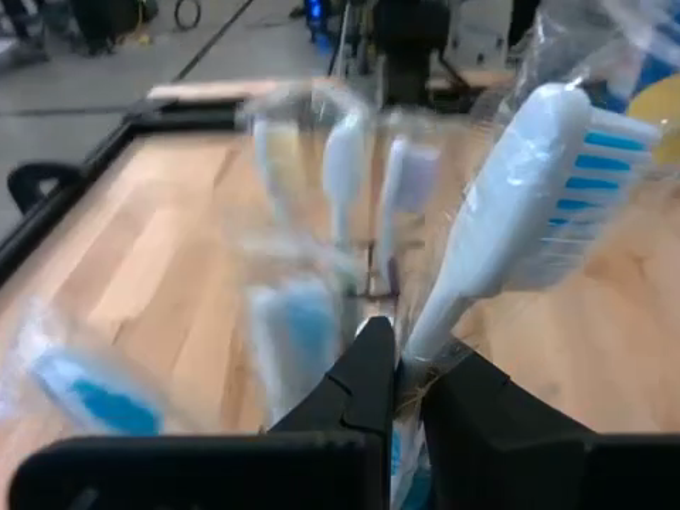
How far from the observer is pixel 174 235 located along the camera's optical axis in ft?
1.719

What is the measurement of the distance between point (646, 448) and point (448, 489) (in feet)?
0.153

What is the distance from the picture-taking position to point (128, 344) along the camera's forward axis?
399 millimetres

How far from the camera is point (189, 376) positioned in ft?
1.205

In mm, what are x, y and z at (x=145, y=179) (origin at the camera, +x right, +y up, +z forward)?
(-264, 103, 635)

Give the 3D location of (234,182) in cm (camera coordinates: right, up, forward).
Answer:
(-13.8, 9.6, 61.1)

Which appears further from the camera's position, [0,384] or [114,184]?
[114,184]

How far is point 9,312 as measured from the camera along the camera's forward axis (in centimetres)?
44.4

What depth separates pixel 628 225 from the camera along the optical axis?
0.475 meters

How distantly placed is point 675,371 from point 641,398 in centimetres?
4.2

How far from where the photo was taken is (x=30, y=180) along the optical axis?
592 millimetres

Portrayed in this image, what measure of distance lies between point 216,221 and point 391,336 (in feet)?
1.563

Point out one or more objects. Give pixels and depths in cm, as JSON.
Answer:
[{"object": "wrapped blue toothbrush", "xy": [526, 184], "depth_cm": 6.5}]

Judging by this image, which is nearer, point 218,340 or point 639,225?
point 218,340

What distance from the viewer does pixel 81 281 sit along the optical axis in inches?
18.68

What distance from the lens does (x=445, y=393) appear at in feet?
0.241

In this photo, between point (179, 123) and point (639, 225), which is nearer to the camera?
point (639, 225)

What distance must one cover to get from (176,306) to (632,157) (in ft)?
1.378
